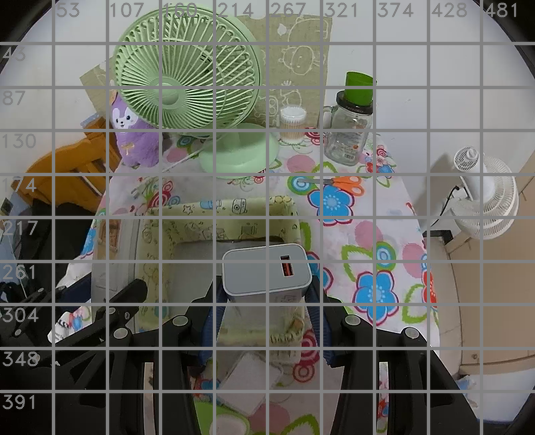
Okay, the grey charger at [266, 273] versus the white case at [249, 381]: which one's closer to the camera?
It's the grey charger.
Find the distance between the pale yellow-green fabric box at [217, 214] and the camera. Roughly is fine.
Around 26 cm.
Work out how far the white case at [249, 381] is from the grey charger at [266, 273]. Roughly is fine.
Around 19 cm, point to point.
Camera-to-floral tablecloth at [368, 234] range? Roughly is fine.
Estimated at 32 cm.
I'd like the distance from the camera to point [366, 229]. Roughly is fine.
I'd estimate 32 cm.
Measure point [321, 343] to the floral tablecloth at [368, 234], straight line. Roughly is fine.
About 29 cm, straight-line.
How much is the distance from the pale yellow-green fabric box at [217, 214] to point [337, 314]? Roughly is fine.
It's about 21 cm.
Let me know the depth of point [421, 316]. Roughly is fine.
The camera is 24 cm from point [421, 316].
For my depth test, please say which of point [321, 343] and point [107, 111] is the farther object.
Farther: point [107, 111]
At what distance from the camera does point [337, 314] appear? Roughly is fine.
8 cm, roughly.
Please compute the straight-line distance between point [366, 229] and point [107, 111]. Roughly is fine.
I'd say 69 cm.
